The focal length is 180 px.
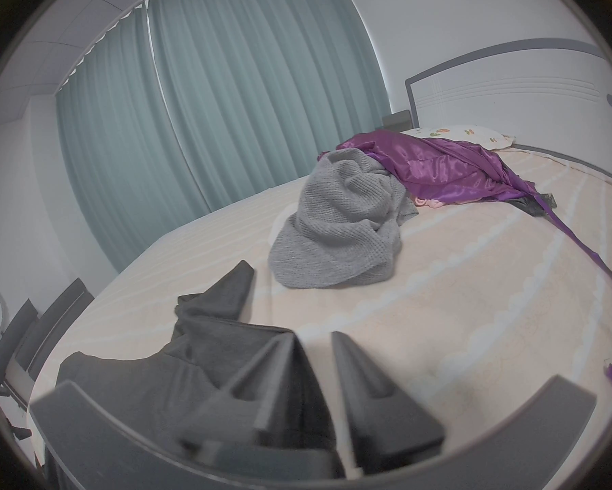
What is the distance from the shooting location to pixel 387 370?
3.71 inches

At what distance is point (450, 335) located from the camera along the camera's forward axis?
9.4cm

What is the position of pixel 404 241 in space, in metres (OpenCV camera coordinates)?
(0.125, -0.005, 0.205)

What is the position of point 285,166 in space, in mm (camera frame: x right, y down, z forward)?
(-160, -602, 1293)

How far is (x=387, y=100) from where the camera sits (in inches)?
43.28

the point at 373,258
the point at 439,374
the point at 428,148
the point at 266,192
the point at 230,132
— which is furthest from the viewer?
the point at 230,132

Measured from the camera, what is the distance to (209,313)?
143mm

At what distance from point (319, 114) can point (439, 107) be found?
0.824 m

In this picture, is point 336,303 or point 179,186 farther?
point 179,186

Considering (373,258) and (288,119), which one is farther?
(288,119)

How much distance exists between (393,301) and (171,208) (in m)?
1.764

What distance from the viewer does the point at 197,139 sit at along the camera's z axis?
110.6 centimetres

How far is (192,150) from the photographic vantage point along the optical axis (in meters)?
1.136

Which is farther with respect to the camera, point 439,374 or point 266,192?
point 266,192

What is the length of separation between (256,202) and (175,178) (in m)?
1.010

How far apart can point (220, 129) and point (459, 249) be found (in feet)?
4.981

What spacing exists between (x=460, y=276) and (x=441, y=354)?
82 mm

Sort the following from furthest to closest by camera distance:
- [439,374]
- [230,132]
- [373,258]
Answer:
1. [230,132]
2. [373,258]
3. [439,374]

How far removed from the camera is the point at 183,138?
1080 mm

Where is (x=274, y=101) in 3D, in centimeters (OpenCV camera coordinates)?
(-22.9, -104.0, 105.8)

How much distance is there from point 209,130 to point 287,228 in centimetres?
140.0

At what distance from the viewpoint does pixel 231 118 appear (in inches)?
42.27

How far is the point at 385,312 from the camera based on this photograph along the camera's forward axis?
133 millimetres
